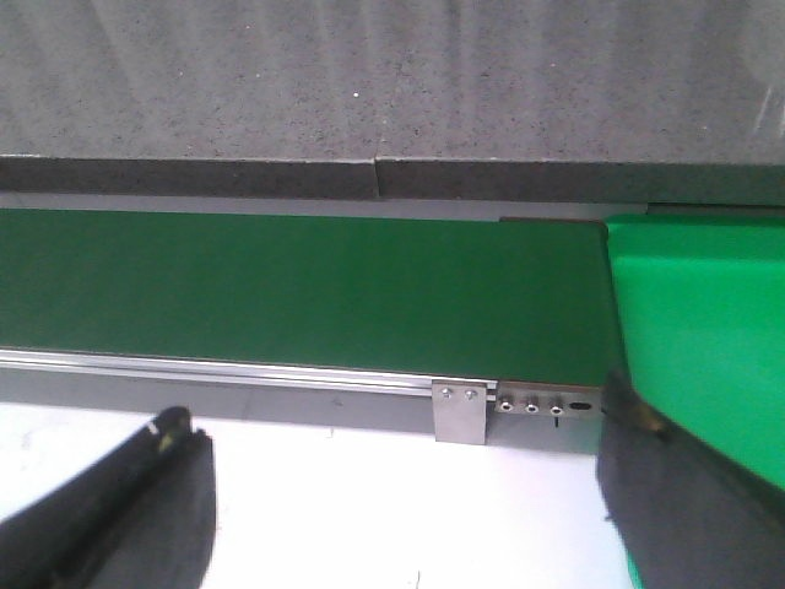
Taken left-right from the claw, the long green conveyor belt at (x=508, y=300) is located 0.075 meters to the right.
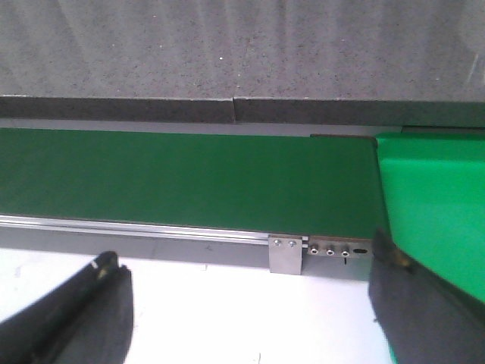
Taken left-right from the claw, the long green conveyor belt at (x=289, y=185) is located 0.048 meters to the right.
